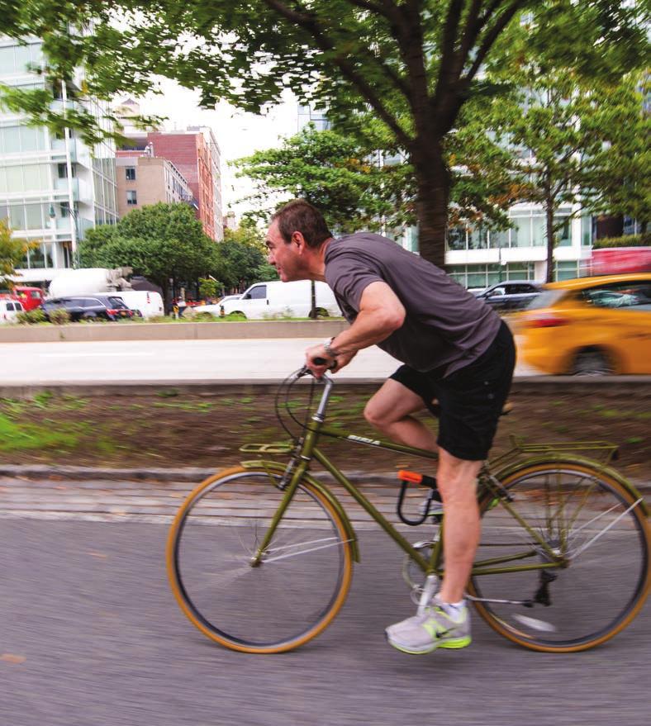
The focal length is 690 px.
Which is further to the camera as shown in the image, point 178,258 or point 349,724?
point 178,258

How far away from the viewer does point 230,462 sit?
569 cm

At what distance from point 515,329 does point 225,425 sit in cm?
581

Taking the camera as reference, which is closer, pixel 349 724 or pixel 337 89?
pixel 349 724

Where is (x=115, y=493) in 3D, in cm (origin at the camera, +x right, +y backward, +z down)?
(-157, -515, 97)

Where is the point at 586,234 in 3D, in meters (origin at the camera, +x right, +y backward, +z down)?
(19.81, -52.56, -9.79)

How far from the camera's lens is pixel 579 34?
7.09 metres

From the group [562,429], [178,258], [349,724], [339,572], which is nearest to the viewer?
[349,724]

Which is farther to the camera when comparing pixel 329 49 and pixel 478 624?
pixel 329 49

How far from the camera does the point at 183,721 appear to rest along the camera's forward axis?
2.40 meters

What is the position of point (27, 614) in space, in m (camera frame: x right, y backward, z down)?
(-1.39, -3.23, 1.17)

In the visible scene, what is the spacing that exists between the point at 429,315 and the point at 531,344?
7.25 meters

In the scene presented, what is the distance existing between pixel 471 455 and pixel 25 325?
21.9 metres

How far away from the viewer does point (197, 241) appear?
58750mm

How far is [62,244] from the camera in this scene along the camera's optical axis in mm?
58156

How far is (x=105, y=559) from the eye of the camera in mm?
3873

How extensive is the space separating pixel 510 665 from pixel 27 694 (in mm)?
1838

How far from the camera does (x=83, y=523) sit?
4508mm

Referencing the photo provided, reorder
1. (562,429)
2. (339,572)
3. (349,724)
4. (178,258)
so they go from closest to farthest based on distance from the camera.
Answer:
1. (349,724)
2. (339,572)
3. (562,429)
4. (178,258)

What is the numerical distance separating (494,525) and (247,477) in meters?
1.05

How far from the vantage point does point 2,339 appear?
2167 centimetres

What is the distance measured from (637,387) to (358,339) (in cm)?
526

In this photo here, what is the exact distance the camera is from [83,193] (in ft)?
195
